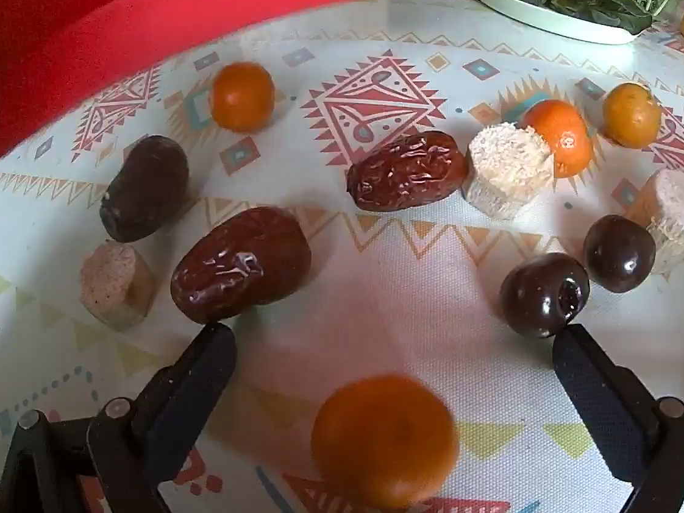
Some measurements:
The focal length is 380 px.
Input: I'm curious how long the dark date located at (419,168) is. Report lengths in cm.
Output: 4.2
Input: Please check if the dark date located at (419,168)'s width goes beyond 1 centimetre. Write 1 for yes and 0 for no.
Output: 1
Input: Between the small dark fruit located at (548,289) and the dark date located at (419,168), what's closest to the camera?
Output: small dark fruit
